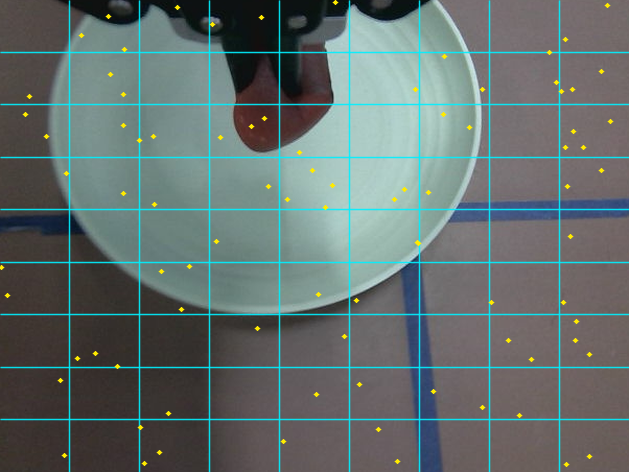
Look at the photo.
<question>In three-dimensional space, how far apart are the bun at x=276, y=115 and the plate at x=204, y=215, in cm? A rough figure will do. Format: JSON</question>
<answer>{"value_cm": 9}</answer>
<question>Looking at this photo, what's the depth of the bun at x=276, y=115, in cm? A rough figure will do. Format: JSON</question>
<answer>{"value_cm": 15}</answer>
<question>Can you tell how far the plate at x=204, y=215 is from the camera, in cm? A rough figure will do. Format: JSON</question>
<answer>{"value_cm": 23}</answer>
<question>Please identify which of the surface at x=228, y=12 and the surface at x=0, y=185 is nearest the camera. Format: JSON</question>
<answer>{"value": "surface at x=228, y=12"}</answer>
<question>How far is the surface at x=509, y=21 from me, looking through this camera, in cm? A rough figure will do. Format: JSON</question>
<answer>{"value_cm": 28}</answer>
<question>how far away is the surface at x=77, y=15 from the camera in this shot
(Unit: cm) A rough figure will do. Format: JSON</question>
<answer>{"value_cm": 26}</answer>
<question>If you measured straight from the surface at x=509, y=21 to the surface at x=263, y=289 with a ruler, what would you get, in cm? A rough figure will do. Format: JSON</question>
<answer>{"value_cm": 21}</answer>
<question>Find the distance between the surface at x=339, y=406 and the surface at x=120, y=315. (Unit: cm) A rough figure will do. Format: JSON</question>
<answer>{"value_cm": 11}</answer>
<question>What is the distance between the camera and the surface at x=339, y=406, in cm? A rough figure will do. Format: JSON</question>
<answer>{"value_cm": 22}</answer>
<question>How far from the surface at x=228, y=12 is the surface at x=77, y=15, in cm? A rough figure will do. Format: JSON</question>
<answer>{"value_cm": 20}</answer>
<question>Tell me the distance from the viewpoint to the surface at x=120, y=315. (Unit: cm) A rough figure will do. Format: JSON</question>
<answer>{"value_cm": 22}</answer>
